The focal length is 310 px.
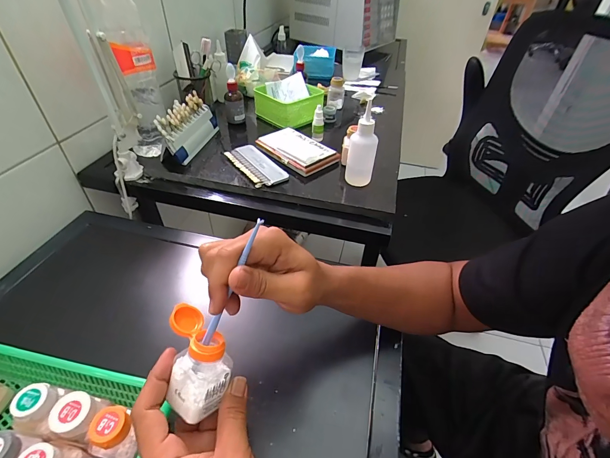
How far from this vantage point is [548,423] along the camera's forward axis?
13.54 inches

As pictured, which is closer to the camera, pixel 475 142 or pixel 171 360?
pixel 171 360

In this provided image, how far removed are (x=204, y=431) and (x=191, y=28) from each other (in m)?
0.893

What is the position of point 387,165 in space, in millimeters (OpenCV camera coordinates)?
(169, -129, 642)

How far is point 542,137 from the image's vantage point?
192.6 cm

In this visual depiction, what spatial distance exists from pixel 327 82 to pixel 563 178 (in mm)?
742

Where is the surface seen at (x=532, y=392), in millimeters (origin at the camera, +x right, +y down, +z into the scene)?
(361, 260, 498)

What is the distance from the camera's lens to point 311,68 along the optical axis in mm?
1001

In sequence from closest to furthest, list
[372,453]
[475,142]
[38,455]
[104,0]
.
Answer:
1. [38,455]
2. [372,453]
3. [104,0]
4. [475,142]

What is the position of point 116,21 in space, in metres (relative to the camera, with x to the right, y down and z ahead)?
(-0.320, -0.352, 0.532)

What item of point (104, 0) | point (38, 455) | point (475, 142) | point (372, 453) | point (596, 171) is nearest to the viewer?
point (38, 455)

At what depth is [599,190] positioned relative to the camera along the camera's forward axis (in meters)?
0.763

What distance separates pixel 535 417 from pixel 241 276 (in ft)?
1.698

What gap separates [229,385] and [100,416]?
117 mm

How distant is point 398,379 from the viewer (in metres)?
0.390

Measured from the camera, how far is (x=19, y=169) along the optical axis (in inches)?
20.56

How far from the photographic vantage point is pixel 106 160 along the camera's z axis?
623 mm

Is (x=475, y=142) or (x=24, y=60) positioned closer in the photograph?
(x=24, y=60)

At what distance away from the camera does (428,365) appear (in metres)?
0.569

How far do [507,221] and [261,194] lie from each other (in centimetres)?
88.5

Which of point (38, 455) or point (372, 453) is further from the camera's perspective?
point (372, 453)

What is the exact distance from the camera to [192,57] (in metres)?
0.756

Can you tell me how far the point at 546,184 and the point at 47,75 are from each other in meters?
1.184
